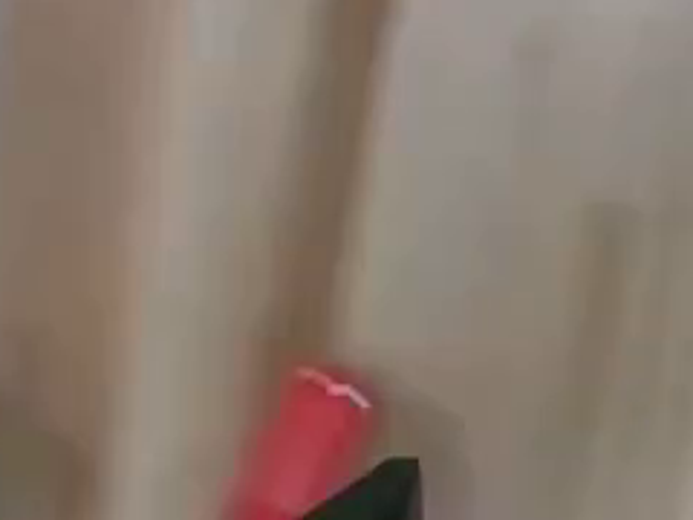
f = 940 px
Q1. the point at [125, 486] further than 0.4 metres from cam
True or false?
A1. false

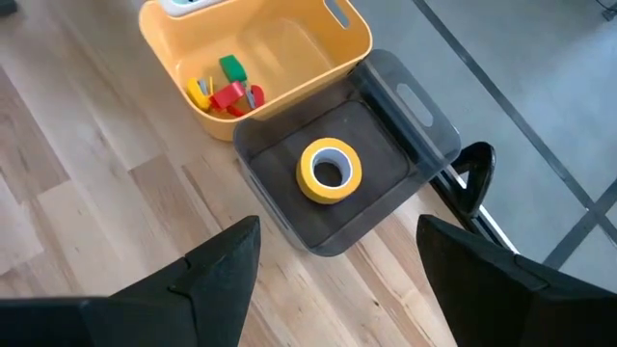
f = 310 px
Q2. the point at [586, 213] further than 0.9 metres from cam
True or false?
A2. true

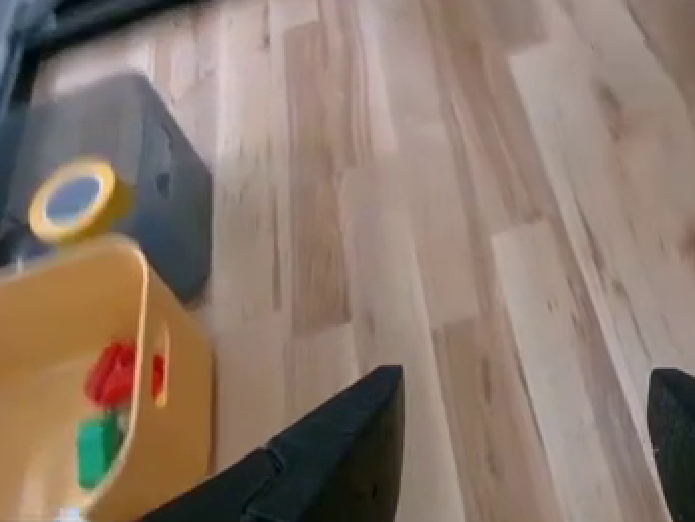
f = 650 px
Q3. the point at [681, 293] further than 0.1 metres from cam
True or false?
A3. true

